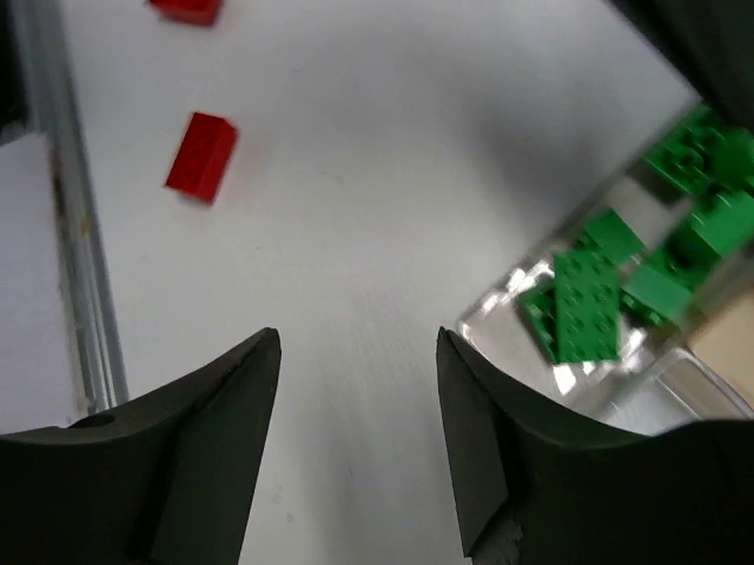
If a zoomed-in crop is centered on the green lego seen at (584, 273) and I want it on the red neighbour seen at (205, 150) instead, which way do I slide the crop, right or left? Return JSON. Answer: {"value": "left"}
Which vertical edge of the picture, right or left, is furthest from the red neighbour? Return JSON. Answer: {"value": "right"}
